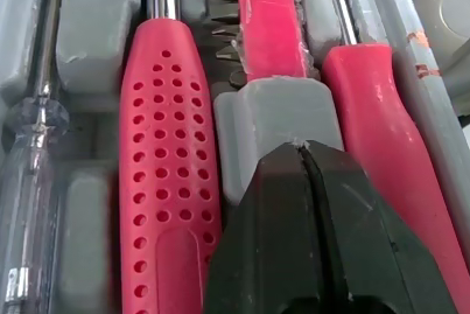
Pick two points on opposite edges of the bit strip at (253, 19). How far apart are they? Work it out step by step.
Physical span ≈ 2.3 cm
Edge pixels: (212, 28), (296, 11)
Span in pixels = √((296 − 212)² + (28 − 11)²) = 86 px
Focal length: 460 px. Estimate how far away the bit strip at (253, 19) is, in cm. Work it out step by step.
Distance = focal length × physical span ÷ span in pixels = 460 × 2.3 ÷ 86 = 12.3 cm
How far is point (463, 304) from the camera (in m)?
0.086
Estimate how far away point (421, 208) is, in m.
0.095
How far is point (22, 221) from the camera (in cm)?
9.2
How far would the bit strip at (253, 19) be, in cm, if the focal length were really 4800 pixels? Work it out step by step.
Distance = focal length × physical span ÷ span in pixels = 4800 × 2.3 ÷ 86 = 128.4 cm
